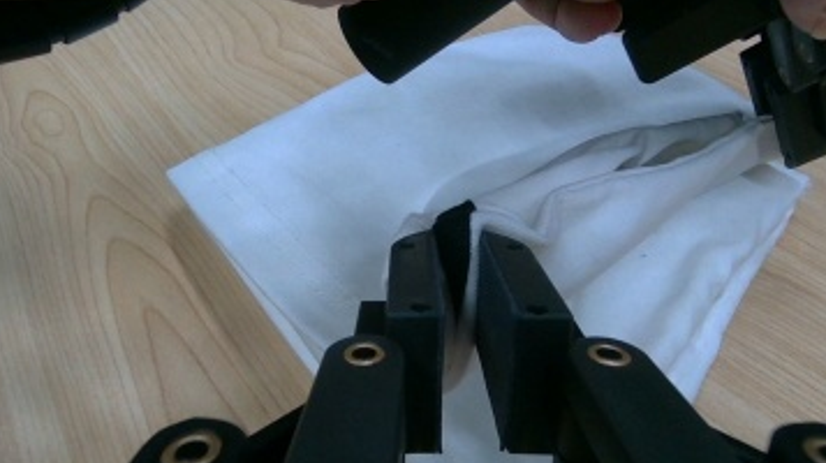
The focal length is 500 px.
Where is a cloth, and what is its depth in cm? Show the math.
Pixel: (611, 167)
Edge pixels: (171, 180), (783, 225)
Span in the image = sqrt((783 - 171)^2 + (225 - 180)^2) = 614 px
Actual span ≈ 23.0 cm
Depth = focal length * actual span / span in the image = 500 * 23.0 / 614 = 18.7 cm
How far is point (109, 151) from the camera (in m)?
0.225
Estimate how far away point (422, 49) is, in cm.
12.4
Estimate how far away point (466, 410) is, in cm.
12.8
